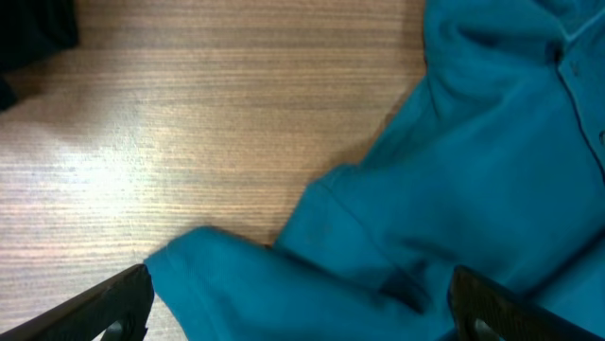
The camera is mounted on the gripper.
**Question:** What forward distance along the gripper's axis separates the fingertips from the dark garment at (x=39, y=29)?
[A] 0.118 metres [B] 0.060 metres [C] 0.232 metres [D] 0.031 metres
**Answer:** A

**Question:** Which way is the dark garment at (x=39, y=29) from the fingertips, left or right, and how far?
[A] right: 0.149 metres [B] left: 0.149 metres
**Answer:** B

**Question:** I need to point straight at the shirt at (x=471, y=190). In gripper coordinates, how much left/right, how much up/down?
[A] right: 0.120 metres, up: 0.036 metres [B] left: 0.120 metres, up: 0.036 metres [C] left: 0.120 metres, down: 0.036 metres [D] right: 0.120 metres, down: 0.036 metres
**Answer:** D

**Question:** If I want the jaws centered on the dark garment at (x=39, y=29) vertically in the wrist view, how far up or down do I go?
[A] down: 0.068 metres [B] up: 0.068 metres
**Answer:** B

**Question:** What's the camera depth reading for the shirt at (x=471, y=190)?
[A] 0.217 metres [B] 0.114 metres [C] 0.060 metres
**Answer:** A

